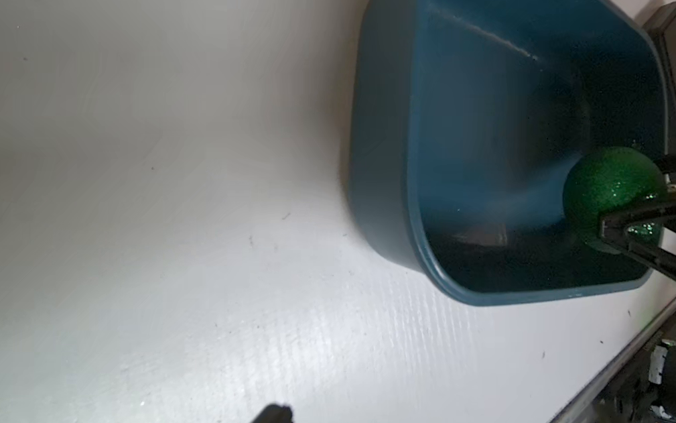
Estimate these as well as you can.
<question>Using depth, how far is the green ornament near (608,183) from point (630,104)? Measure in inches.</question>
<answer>4.1 in</answer>
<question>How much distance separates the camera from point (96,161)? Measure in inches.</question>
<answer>6.9 in</answer>
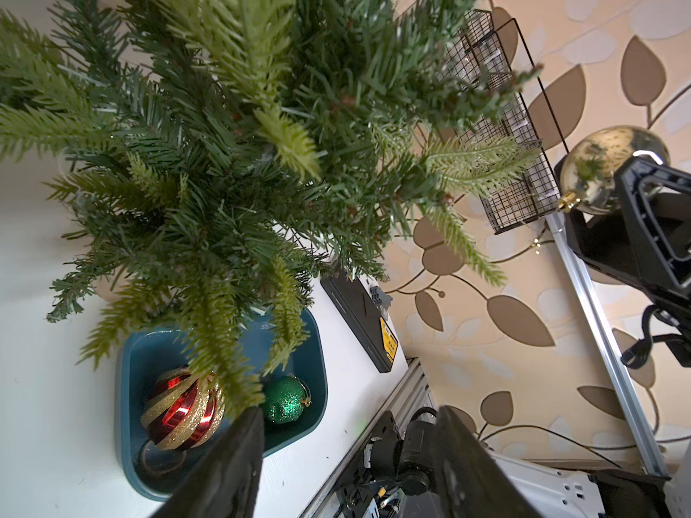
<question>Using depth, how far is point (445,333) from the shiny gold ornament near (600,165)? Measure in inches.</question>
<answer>23.6 in</answer>
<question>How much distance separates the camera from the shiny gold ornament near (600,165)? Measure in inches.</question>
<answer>7.9 in</answer>
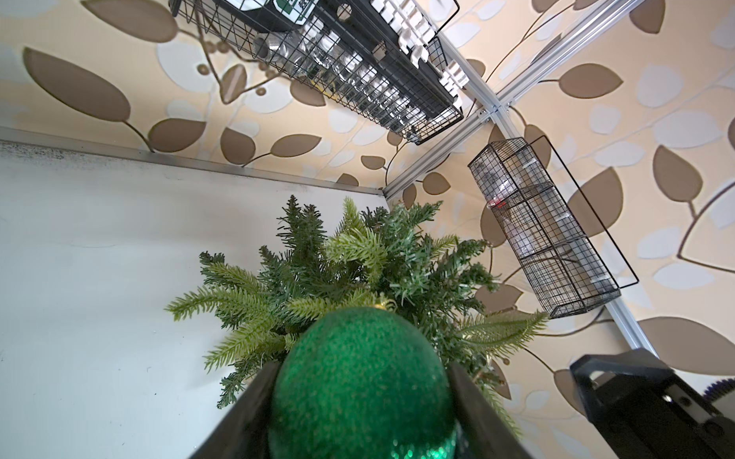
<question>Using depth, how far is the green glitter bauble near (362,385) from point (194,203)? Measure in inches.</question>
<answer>20.2 in</answer>
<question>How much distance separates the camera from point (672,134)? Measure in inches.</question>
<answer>20.4 in</answer>
